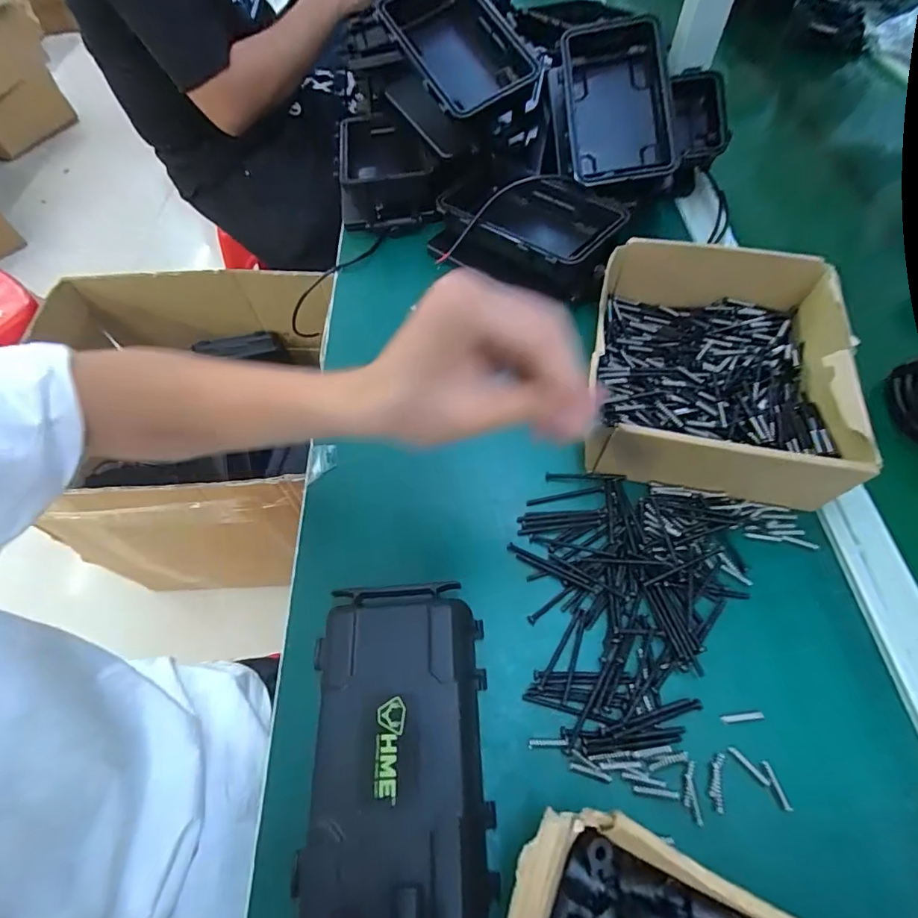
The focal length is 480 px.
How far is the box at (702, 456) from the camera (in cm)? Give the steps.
Edge pixels: (585, 456), (881, 456)
Actual span: about 24.2 cm
Span in pixels = 881 - 585 = 296 px
Depth = focal length * actual span / span in pixels = 480 * 24.2 / 296 = 39.2 cm
